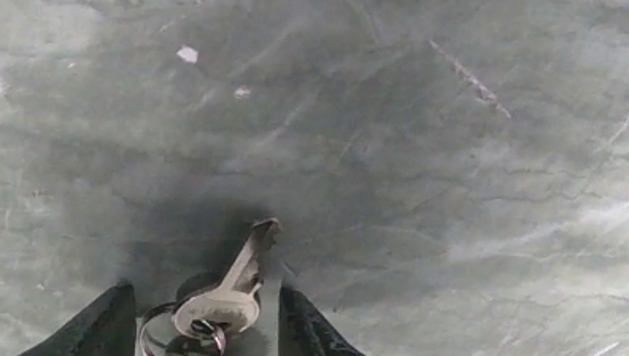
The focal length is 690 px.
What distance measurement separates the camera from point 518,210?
0.449 feet

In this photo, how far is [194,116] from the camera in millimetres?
118

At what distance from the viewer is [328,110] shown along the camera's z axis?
11.9 cm

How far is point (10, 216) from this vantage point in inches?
5.11

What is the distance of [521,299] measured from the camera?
0.15m

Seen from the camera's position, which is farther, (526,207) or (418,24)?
(526,207)

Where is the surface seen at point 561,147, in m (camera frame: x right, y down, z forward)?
(0.043, -0.005, 0.128)

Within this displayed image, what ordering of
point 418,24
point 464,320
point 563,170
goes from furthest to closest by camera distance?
point 464,320
point 563,170
point 418,24

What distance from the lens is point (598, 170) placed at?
0.433 feet

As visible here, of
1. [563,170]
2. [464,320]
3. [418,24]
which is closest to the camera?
[418,24]

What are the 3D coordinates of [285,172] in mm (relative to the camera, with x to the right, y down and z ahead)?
(-6, -1, 127)

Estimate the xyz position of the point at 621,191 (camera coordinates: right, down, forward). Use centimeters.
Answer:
(5.7, 0.3, 13.6)

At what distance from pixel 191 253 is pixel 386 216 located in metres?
0.04

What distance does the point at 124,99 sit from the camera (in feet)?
0.38

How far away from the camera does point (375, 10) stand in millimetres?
109

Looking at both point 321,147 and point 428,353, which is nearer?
point 321,147

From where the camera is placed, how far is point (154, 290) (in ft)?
0.48

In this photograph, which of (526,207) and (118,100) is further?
(526,207)

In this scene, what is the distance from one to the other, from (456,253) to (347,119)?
41 millimetres

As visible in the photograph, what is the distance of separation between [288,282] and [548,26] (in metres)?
0.07

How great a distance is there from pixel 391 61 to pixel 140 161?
0.156 feet

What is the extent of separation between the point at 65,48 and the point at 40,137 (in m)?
0.02
